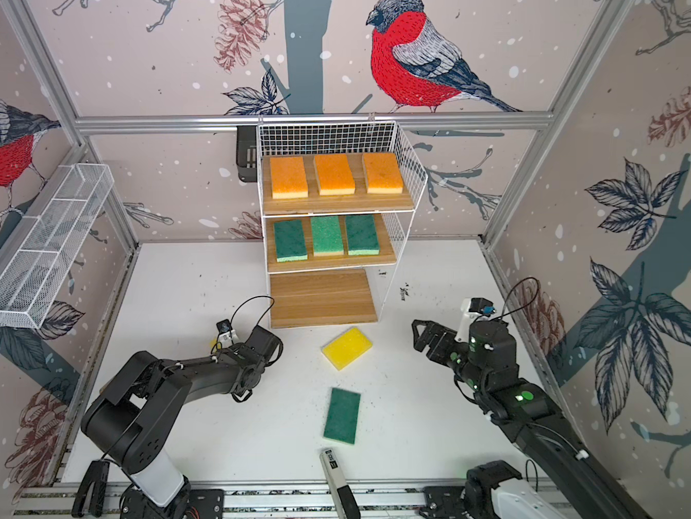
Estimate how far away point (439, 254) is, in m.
1.194
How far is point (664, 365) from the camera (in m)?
0.668
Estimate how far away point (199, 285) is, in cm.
114.4
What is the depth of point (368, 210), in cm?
72.2
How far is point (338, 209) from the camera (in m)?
0.716
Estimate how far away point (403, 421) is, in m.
0.864
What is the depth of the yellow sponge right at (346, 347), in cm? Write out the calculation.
Endpoints: (330, 363), (362, 331)
Real span ≈ 12.1 cm
Span in pixels = √((362 - 330)² + (363 - 331)²) = 45 px
Focal length ≈ 370 px
Depth = focal length × real span / span in pixels = 370 × 12.1 / 45 = 99.5 cm
